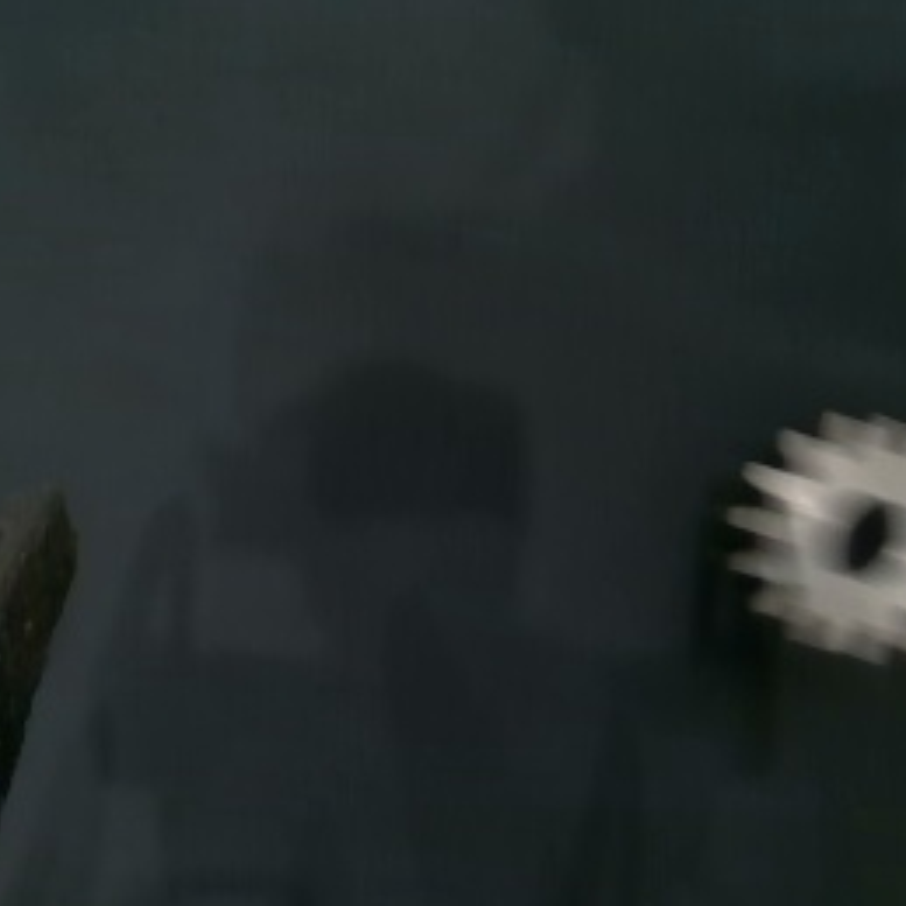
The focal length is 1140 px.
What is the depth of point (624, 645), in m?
0.223
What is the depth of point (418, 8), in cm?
20.6
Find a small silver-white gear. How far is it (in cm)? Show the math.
Pixel: (862, 606)
Edge pixels: (843, 647), (853, 420)
Span in the image = √((853 - 843)² + (647 - 420)²) = 227 px
Physical span ≈ 4.3 cm
Depth = focal length × physical span / span in the image = 1140 × 4.3 / 227 = 21.6 cm
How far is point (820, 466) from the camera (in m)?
0.209
